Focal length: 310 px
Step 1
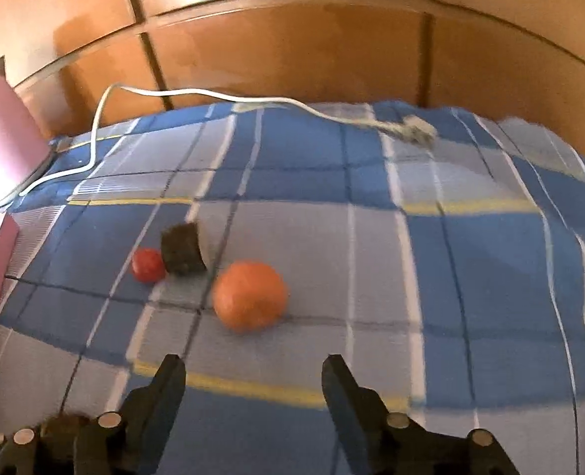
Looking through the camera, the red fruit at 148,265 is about 0.191 m away.
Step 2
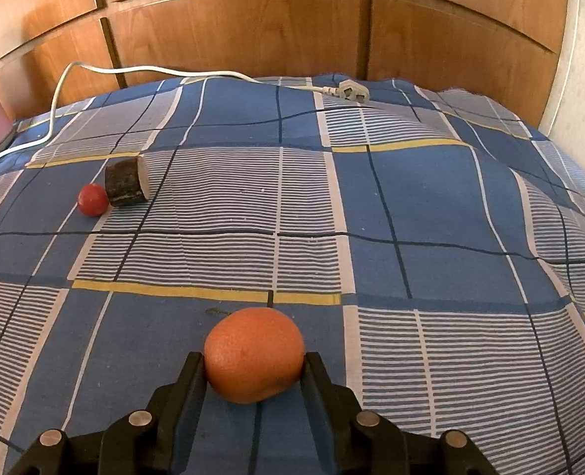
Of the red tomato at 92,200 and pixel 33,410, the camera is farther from the red tomato at 92,200.
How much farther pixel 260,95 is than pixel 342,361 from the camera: 0.170 m.
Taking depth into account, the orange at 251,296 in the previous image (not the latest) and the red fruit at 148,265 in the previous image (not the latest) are 0.087 m apart.
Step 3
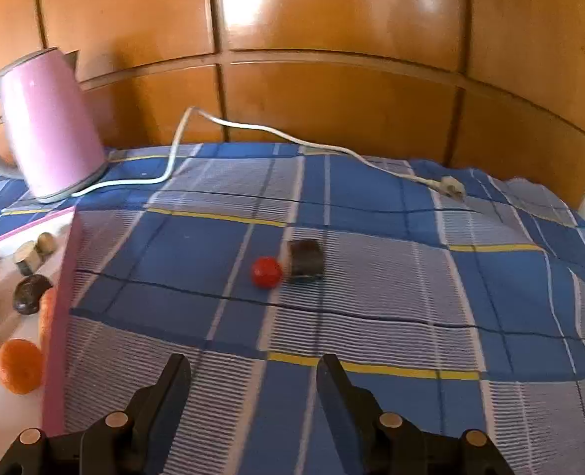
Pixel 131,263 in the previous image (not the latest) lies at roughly 0.167 m from the camera.
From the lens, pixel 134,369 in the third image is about 0.174 m away.
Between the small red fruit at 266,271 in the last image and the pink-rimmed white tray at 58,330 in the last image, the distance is 0.171 m.
